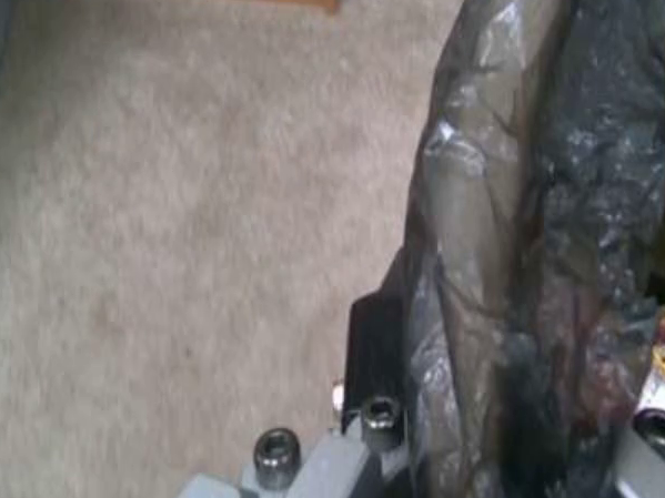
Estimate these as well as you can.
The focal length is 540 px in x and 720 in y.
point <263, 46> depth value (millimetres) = 820
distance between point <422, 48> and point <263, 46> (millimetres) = 238
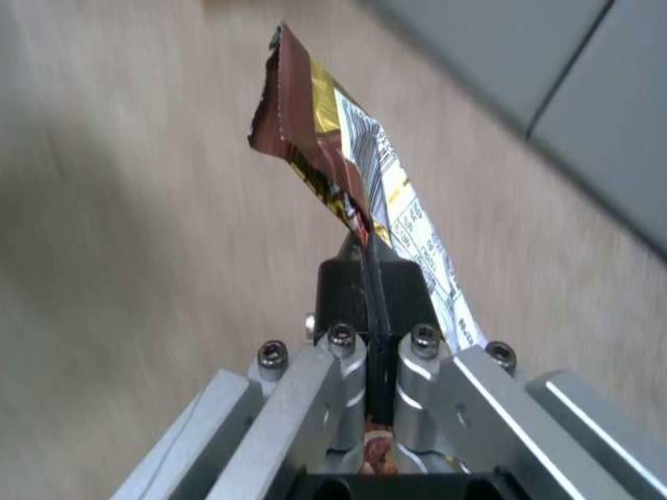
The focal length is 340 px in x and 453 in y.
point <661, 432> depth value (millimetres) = 474
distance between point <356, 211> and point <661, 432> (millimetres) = 605
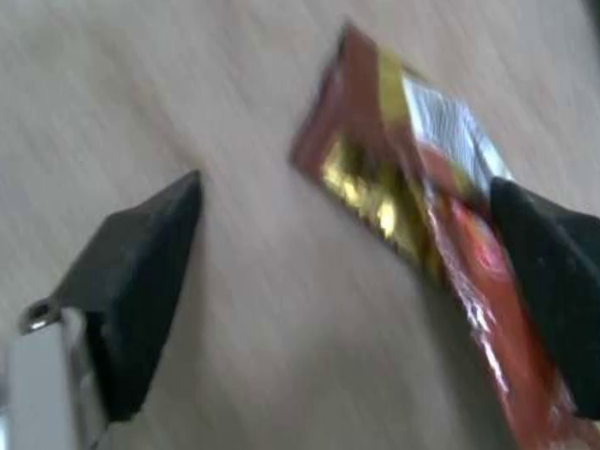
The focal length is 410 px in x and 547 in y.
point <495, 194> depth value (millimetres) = 124
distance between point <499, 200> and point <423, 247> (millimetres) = 25
